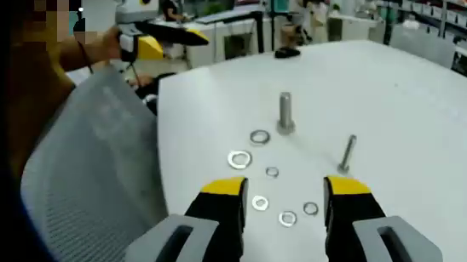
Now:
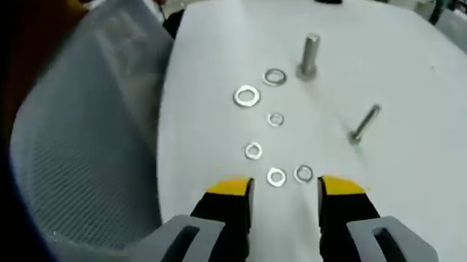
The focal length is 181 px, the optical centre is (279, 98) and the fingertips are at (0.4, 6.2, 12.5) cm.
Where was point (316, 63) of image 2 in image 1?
[292, 117]
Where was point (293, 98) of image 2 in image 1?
[281, 151]
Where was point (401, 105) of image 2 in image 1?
[377, 128]
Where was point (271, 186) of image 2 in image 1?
[285, 227]
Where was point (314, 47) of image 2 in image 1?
[287, 103]
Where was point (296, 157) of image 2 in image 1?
[299, 198]
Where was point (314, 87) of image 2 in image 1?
[296, 137]
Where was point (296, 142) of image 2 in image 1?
[294, 186]
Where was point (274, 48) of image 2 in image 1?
[251, 110]
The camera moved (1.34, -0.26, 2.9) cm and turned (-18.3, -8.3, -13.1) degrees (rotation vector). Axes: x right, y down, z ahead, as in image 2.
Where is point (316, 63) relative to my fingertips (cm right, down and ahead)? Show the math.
Match in image 1: (292, 117)
Lens distortion: small
Corrected for the turn = (292, 117) rotated by (18.3, 8.3, 13.1) degrees = (321, 64)
Shift in x = 321 - 316 = 5 px, too small to triangulate
Estimated depth ~ 29.2 cm
Right of the camera ~ 6.2 cm
Down from the camera ~ -5.9 cm
From the fingertips = (right, down, depth) - fingertips = (6.2, -5.9, 29.2) - (0.4, 6.2, 12.5) = (5.8, -12.1, 16.7) cm
If I closed now, would that point be between the fingertips? no
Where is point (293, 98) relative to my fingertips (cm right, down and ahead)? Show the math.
Match in image 1: (281, 151)
Lens distortion: small
Corrected for the turn = (281, 151) rotated by (18.3, 8.3, 13.1) degrees = (302, 94)
Shift in x = 302 - 293 = 9 px, too small to triangulate
Estimated depth ~ 23.5 cm
Right of the camera = (x - centre x) * depth / focal length = (293 - 279) * 23.5 / 181 = 1.8 cm
Down from the camera = (y - centre y) * depth / focal length = (98 - 98) * 23.5 / 181 = 0.0 cm
From the fingertips = (right, down, depth) - fingertips = (1.8, 0.0, 23.5) - (0.4, 6.2, 12.5) = (1.4, -6.2, 11.0) cm
If I closed now, would that point be between the fingertips? no
